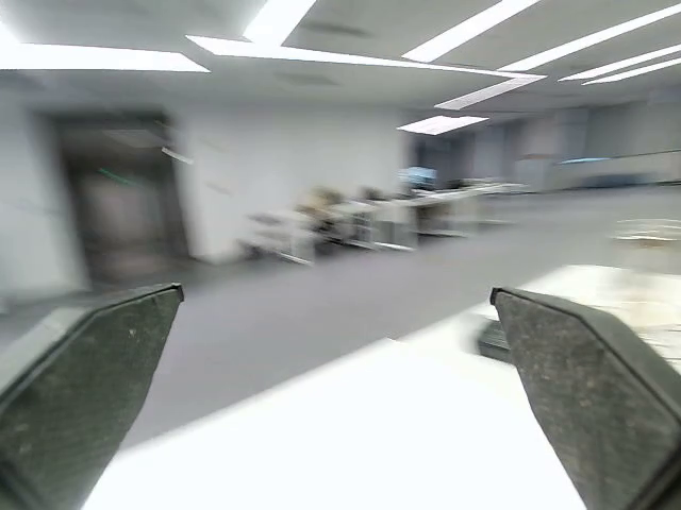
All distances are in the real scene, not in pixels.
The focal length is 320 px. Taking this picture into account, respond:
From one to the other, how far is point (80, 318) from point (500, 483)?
401 millimetres

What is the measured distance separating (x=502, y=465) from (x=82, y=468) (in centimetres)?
40.3

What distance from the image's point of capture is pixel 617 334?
69 millimetres

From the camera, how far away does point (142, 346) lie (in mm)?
85

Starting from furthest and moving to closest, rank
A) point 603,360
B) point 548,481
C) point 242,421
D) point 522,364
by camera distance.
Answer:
point 242,421
point 548,481
point 522,364
point 603,360

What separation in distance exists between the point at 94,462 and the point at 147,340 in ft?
0.096

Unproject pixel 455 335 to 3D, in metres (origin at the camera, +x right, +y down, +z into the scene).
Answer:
(0.230, 0.120, 0.629)

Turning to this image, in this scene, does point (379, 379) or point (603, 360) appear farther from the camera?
point (379, 379)

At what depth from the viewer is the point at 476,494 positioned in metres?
0.324

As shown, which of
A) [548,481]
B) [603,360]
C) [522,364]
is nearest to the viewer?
[603,360]

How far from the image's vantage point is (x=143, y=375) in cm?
8.6

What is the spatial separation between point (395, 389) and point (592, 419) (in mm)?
442

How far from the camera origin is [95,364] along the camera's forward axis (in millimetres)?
73

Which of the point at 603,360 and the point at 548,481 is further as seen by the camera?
the point at 548,481

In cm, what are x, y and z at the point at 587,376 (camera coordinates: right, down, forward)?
(5.4, 2.2, 7.0)

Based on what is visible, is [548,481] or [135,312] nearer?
[135,312]

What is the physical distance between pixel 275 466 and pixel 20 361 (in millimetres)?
373

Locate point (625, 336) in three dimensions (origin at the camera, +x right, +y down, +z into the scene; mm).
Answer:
(61, 13, 68)

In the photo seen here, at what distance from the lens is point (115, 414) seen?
0.258ft

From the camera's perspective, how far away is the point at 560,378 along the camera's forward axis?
7.7 cm

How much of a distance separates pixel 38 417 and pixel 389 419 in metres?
0.424

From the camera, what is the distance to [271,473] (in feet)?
1.198

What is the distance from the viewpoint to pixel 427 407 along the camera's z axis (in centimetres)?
44.5
